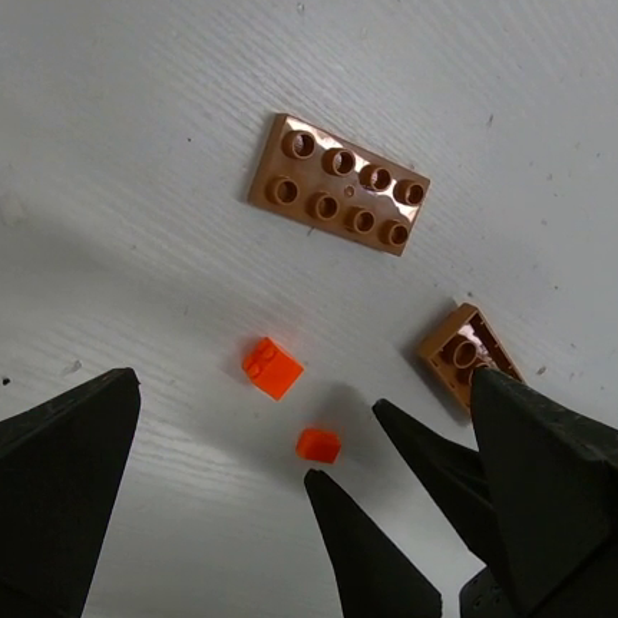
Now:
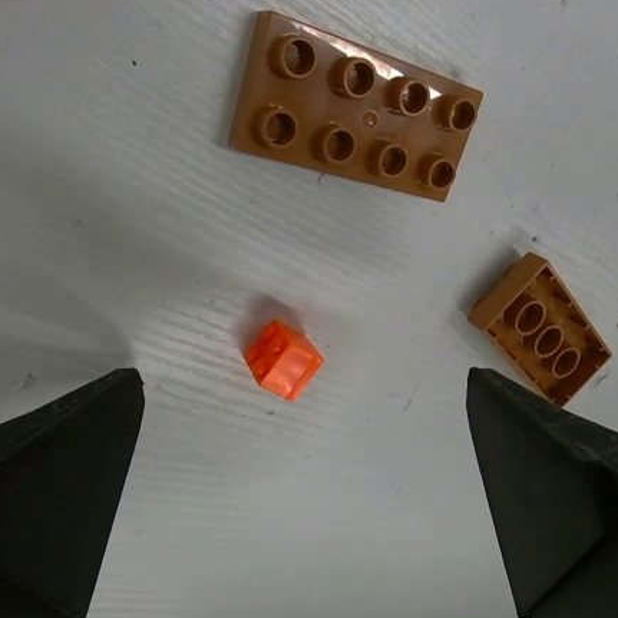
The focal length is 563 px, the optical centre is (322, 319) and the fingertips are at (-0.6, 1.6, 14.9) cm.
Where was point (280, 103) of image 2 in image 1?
[287, 175]
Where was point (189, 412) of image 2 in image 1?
[195, 406]
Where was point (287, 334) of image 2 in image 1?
[277, 347]
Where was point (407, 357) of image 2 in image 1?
[368, 378]
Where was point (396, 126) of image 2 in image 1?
[367, 198]
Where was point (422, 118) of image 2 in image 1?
[386, 194]
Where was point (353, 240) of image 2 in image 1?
[331, 281]
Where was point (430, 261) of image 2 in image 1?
[388, 303]
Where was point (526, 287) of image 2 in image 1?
[462, 328]
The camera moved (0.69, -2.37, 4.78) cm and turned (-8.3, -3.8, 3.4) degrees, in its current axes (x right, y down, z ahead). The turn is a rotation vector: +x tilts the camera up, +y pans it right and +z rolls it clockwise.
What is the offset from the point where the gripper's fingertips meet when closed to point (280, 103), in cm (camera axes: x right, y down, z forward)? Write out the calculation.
In image 1: (287, 175)
Lens distortion: small
With the camera's turn undone = (287, 175) rotated by (8.3, 3.8, -3.4) degrees = (312, 86)
Disparity in x = 312 - 280 = 32 px
Pixels from centre = 312 - 322 = -10 px
Depth = (focal length * move right - pixels from centre * move ahead) / disparity = (563 * 0.69 - (-10) * 4.78) / 32 = (388.47 - (-47.8)) / 32 = 436.27 / 32 = 13.6 cm
Right of the camera = (x - centre x) * depth / focal length = (280 - 322) * 13.6 / 563 = -1.0 cm
Down from the camera = (y - centre y) * depth / focal length = (103 - 319) * 13.6 / 563 = -5.2 cm
Offset = (right, down, depth) - fingertips = (-1.0, -5.2, 13.6) - (-0.6, 1.6, 14.9) = (-0.4, -6.8, -1.3) cm
Between the fingers? no
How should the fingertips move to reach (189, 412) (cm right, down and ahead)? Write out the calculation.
In image 1: (195, 406)
Lens distortion: small
With the camera's turn undone = (195, 406) rotated by (8.3, 3.8, -3.4) degrees = (238, 329)
Disparity in y = 329 - 412 = -83 px
Pixels from centre = 329 - 319 = 10 px
Depth = (focal length * move down - pixels from centre * move ahead) / disparity = (563 * (-2.37) - 10 * 4.78) / (-83) = (-1334.31 - 47.8) / (-83) = -1382.11 / (-83) = 16.7 cm
Right of the camera = (x - centre x) * depth / focal length = (189 - 322) * 16.7 / 563 = -3.9 cm
Down from the camera = (y - centre y) * depth / focal length = (412 - 319) * 16.7 / 563 = 2.8 cm
Offset = (right, down, depth) - fingertips = (-3.9, 2.8, 16.7) - (-0.6, 1.6, 14.9) = (-3.3, 1.2, 1.8) cm
Between the fingers? no
